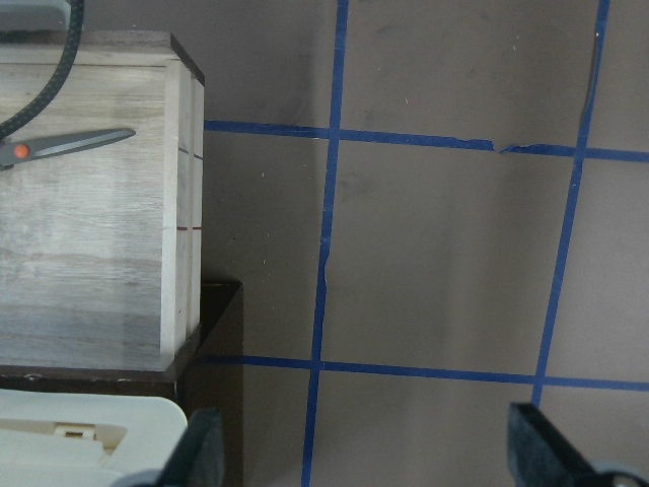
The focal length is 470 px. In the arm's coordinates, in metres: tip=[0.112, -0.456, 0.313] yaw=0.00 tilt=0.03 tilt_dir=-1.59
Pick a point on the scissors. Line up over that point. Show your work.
Scissors: pixel (14, 152)
Going straight down, the gripper lands at: (341, 259)
Gap right in the picture ≈ -0.241 m
Gap up in the picture ≈ 0.107 m
Picture right, in the arm's axes = (cos(yaw), sin(yaw)) = (cos(0.00), sin(0.00)) = (1.000, 0.000)
Picture up, in the arm's axes = (-sin(yaw), cos(yaw)) = (0.000, 1.000)
Move = gap right × picture right + gap up × picture up = -0.241 × (1.000, 0.000) + 0.107 × (0.000, 1.000) = (-0.241, 0.107) m
Goal = tip + move = (0.112, -0.456) + (-0.241, 0.107) = (-0.129, -0.349) m
Length of the move = √((-0.241)² + 0.107²) = 0.264 m
Lined up already (within 0.02 m)? 0.264 ≥ 0.02, so no
